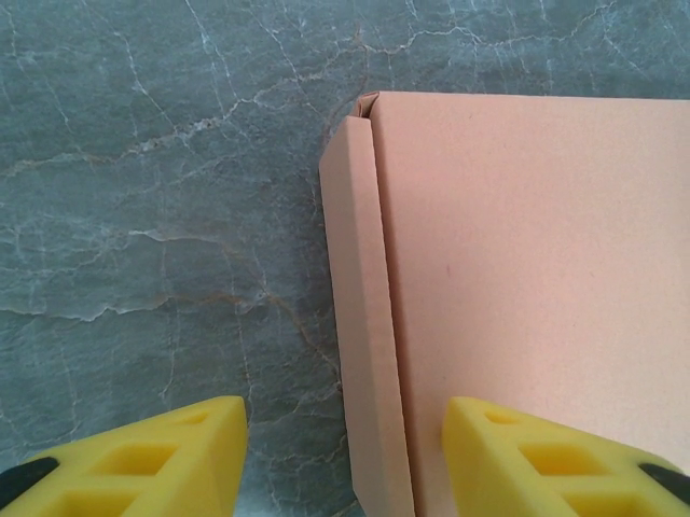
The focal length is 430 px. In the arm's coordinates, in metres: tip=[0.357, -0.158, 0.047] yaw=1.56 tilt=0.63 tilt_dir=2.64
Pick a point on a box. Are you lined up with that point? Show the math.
Box: pixel (509, 232)
Going straight down, the gripper lands at: (307, 385)
Error right in the picture ≈ 0.044 m
Error up in the picture ≈ 0.042 m
Picture right, in the arm's axes = (cos(yaw), sin(yaw)) = (cos(1.56), sin(1.56)) = (0.011, 1.000)
Picture up, in the arm's axes = (-sin(yaw), cos(yaw)) = (-1.000, 0.011)
Move = error right × picture right + error up × picture up = 0.044 × (0.011, 1.000) + 0.042 × (-1.000, 0.011) = (-0.042, 0.044) m
New position = tip + move = (0.357, -0.158) + (-0.042, 0.044) = (0.315, -0.114) m
Distance to move = √((-0.042)² + 0.044²) = 0.061 m
Lined up (within 0.02 m)? 0.061 ≥ 0.02, so no
